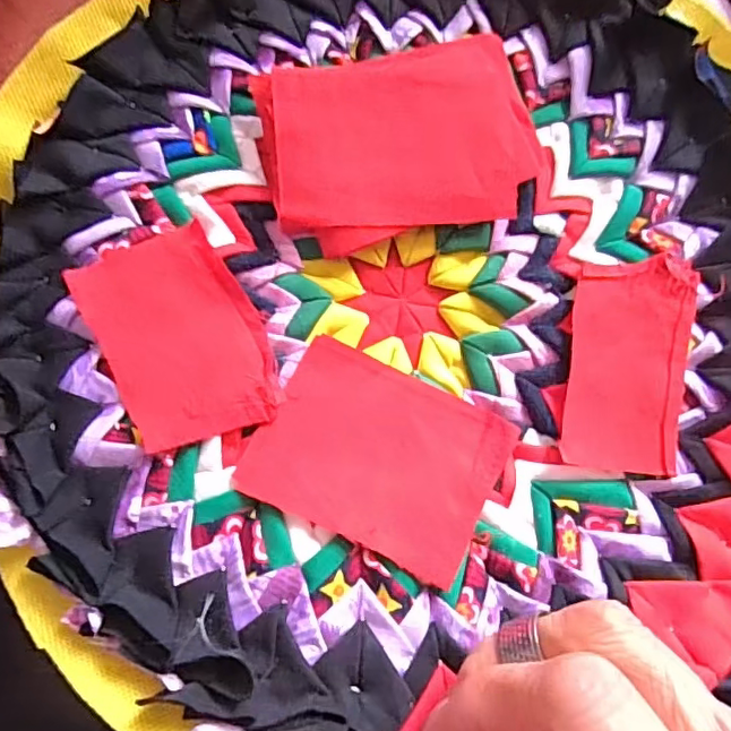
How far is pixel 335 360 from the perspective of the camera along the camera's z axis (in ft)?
0.665

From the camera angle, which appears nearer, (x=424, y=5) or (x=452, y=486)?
(x=452, y=486)

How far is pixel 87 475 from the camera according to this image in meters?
0.194

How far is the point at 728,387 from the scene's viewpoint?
8.20 inches

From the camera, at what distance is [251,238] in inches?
8.34

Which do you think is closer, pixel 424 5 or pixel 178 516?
pixel 178 516

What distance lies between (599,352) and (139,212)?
0.517 ft

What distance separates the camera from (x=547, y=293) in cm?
21.1

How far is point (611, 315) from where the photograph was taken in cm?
20.7

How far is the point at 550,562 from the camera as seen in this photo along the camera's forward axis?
194 millimetres

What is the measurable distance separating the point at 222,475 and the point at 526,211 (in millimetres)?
133

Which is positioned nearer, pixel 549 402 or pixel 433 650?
pixel 433 650

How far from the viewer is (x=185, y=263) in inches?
8.08

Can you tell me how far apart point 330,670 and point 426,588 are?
35 millimetres

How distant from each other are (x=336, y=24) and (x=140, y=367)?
13.6 centimetres

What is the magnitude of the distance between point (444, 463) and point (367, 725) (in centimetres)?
7.5

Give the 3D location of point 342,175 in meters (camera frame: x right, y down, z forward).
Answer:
(-0.008, -0.062, 0.207)

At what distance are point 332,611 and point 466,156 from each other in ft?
0.484

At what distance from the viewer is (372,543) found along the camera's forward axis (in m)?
0.186

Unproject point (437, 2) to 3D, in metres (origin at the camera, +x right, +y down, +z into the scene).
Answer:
(0.025, -0.127, 0.221)

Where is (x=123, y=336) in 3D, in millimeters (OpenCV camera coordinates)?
(-77, -9, 200)
